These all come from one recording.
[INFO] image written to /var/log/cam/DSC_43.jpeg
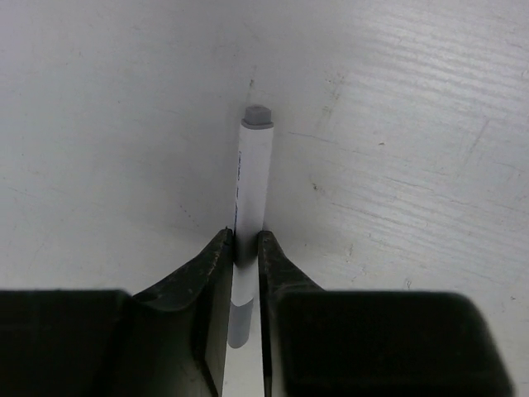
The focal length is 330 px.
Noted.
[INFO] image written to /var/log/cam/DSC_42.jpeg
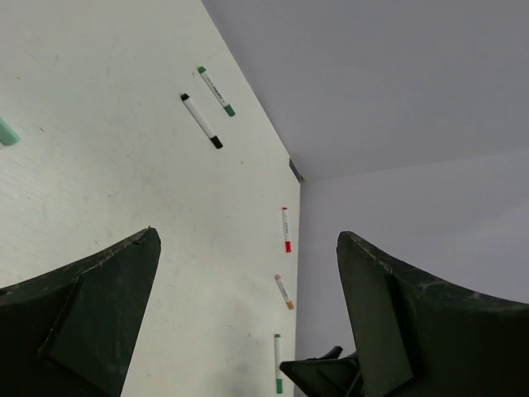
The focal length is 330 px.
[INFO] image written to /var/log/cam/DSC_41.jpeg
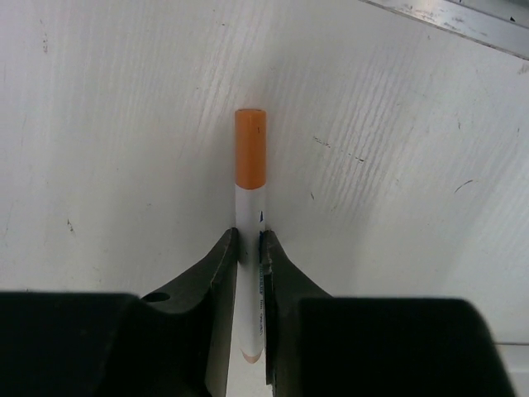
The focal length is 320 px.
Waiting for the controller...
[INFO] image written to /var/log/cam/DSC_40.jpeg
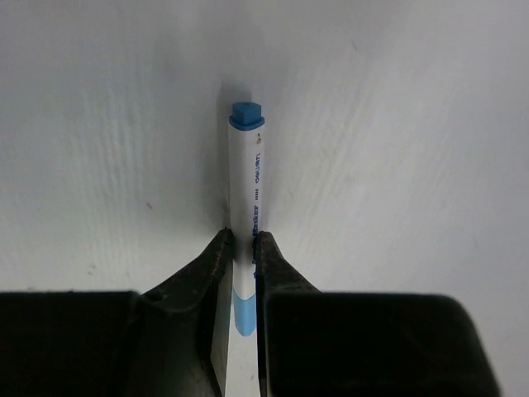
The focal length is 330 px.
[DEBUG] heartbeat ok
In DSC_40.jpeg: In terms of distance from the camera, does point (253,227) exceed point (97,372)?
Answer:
yep
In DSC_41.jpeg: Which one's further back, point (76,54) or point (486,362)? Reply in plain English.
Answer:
Between point (76,54) and point (486,362), the more distant from the lens is point (76,54).
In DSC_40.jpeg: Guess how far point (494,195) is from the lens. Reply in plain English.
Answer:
The depth at point (494,195) is 166 millimeters.
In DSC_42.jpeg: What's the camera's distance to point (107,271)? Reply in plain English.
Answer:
The camera sees point (107,271) at a depth of 102 millimeters.
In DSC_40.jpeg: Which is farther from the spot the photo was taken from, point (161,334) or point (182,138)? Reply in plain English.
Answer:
Ranking point (161,334) and point (182,138) by depth, the farther comes out as point (182,138).
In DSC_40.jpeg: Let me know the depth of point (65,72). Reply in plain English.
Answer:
The camera sees point (65,72) at a depth of 105 millimeters.
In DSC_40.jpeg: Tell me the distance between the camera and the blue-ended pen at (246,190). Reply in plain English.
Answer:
The camera is separated from the blue-ended pen at (246,190) by 125 millimeters.
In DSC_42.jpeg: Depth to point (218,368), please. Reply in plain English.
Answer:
Measured from the camera, point (218,368) is 522 millimeters away.
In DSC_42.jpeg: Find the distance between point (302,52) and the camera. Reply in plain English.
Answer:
In camera coordinates, point (302,52) has a depth of 695 millimeters.
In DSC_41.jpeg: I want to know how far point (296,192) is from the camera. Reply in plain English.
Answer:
Measured from the camera, point (296,192) is 140 millimeters away.
